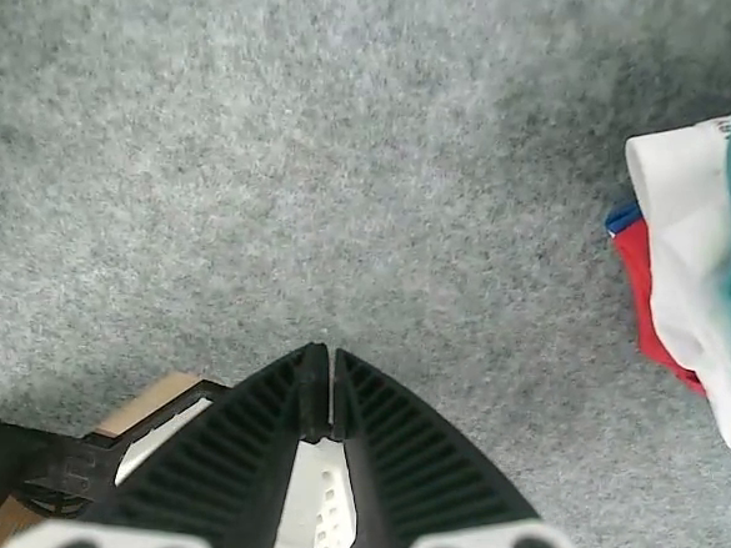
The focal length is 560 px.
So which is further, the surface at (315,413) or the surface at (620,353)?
surface at (620,353)
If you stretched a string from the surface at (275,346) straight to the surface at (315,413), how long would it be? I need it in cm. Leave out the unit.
11.3
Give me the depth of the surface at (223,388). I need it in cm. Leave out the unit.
24.2
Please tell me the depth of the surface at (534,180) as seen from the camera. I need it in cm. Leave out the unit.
19.5
